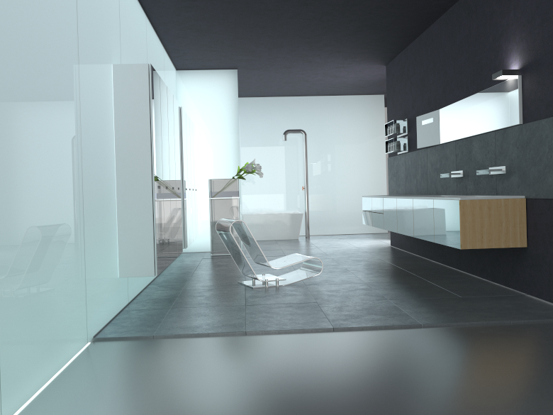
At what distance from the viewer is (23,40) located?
12.7 feet

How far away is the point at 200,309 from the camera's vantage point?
21.5ft

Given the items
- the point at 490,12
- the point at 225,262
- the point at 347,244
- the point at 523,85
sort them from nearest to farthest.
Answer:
1. the point at 523,85
2. the point at 490,12
3. the point at 225,262
4. the point at 347,244

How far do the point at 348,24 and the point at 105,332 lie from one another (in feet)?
20.8

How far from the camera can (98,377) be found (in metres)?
4.27

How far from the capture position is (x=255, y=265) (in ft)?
34.1

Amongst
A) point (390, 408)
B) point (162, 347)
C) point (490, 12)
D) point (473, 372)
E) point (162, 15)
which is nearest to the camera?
point (390, 408)

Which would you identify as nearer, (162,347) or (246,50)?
(162,347)

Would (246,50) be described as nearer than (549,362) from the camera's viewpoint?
No

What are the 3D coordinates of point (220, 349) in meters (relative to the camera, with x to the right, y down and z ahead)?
(-0.44, 1.11, 4.94)

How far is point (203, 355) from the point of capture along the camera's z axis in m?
4.78

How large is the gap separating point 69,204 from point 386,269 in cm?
565

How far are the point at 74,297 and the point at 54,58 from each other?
1.79 m

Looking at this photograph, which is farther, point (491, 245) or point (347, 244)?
point (347, 244)

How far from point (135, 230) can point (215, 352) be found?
2.15 meters

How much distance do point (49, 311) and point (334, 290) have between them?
401 centimetres

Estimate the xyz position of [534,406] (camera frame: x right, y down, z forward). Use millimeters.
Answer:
(1422, 1092, 3468)

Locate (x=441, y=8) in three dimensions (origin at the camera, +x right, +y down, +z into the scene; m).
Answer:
(2.39, -2.88, 9.06)

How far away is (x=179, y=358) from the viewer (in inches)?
185

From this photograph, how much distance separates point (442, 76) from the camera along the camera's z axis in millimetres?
9480

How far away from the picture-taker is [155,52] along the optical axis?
988 centimetres

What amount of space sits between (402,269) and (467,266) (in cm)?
103

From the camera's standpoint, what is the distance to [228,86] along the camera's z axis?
12995 millimetres
